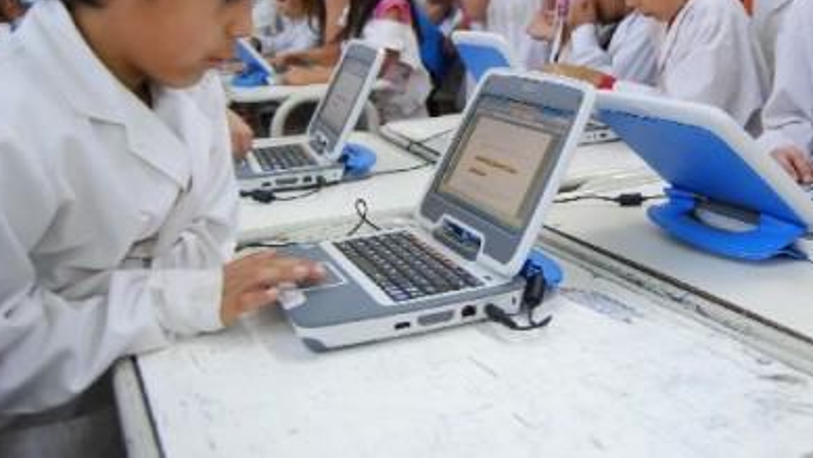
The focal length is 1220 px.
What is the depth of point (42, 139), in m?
1.01
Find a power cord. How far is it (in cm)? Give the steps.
Location: (611, 199)
Edges: (554, 199), (663, 195)
Size in the image = √((663 − 554)² + (199 − 195)²) = 109 px
True size ≈ 12.4 cm
Distance from the camera = focal length × true size / size in the image = 1220 × 12.4 / 109 = 138.8 cm
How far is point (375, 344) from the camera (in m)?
1.01
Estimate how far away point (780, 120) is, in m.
1.50
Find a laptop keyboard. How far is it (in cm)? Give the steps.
Location: (406, 266)
Edges: (335, 243), (479, 285)
Size in the image = √((479 − 335)² + (285 − 243)²) = 150 px
True size ≈ 13.7 cm
Distance from the camera = focal length × true size / size in the image = 1220 × 13.7 / 150 = 111.4 cm
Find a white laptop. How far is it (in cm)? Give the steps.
Location: (452, 224)
Edges: (316, 350), (588, 86)
Size in the image = √((588 − 316)² + (350 − 86)²) = 379 px
True size ≈ 34.2 cm
Distance from the camera = focal length × true size / size in the image = 1220 × 34.2 / 379 = 110.1 cm
